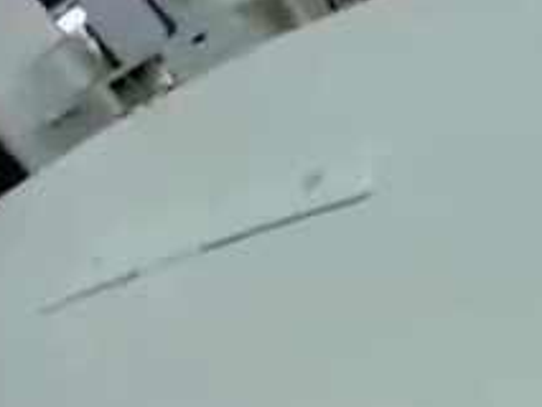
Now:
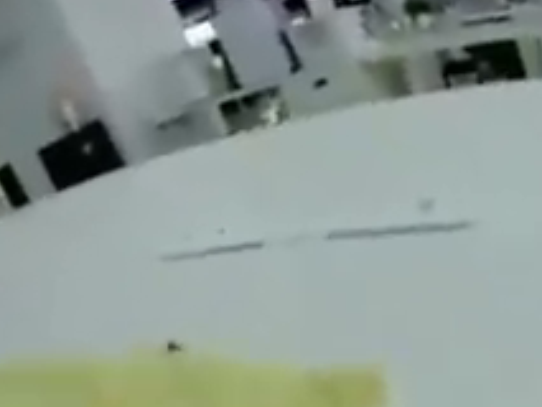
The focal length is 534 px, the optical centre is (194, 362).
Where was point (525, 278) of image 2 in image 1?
[455, 266]
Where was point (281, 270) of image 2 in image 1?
[163, 306]
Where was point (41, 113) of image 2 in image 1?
out of view
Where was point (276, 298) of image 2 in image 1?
[159, 351]
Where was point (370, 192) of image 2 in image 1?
[252, 170]
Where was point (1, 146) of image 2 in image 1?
out of view
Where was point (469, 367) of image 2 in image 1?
out of view
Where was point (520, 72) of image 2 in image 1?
out of view
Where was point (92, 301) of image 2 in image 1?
out of view
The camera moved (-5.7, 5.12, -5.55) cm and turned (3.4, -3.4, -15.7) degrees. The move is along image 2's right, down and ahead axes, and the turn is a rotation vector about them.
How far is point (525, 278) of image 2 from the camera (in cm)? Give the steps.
Same point in image 1: (455, 266)
Lens distortion: too large to triangulate
Depth by eye ≈ 25.5 cm
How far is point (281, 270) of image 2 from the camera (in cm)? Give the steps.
Same point in image 1: (163, 306)
Lens distortion: small
Corrected for the turn = (163, 306) rotated by (-3.4, 3.4, 15.7) degrees = (206, 336)
Parallax in x = 206 - 281 = -75 px
Pixels from centre = 206 - 194 = 12 px
Depth = (focal length × move right - pixels from centre × move ahead) / parallax = (534 × (-5.7) - 12 × (-5.55)) / (-75) = (-3043.8 - (-66.6)) / (-75) = -2977.2 / (-75) = 39.7 cm
